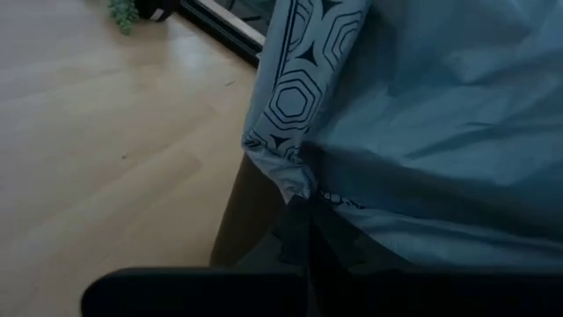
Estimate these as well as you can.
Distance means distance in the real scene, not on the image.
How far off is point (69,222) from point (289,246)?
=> approximately 23.7 centimeters
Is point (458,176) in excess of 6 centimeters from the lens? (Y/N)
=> Y
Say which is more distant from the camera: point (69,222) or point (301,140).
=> point (69,222)
